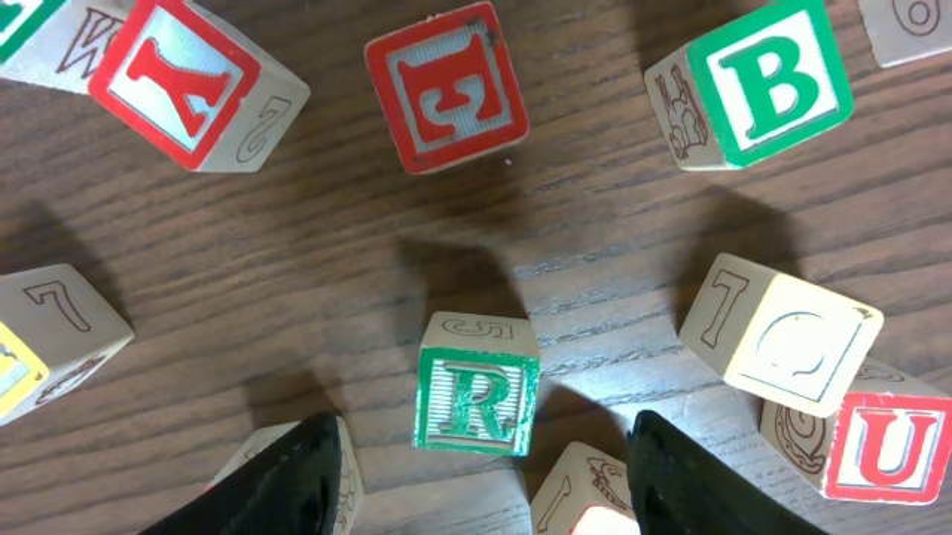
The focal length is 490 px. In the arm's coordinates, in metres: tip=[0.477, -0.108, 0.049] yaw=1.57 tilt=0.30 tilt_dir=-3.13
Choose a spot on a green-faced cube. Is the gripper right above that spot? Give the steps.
Green-faced cube: pixel (478, 387)
Spot straight below the gripper: (475, 389)
Error right in the image ≈ 0.000 m
Error up in the image ≈ 0.000 m
Image right, in the arm's axes = (cos(yaw), sin(yaw)) = (cos(1.57), sin(1.57)) = (0.001, 1.000)
Image up, in the arm's axes = (-sin(yaw), cos(yaw)) = (-1.000, 0.001)
Move = error right × image right + error up × image up = 0.000 × (0.001, 1.000) + 0.000 × (-1.000, 0.001) = (0.000, 0.000) m
Goal = tip + move = (0.477, -0.108) + (0.000, 0.000) = (0.477, -0.108) m
Length of the move = √(0.000² + 0.000²) = 0.000 m
Lined up (within 0.02 m)? 0.000 < 0.02, so yes
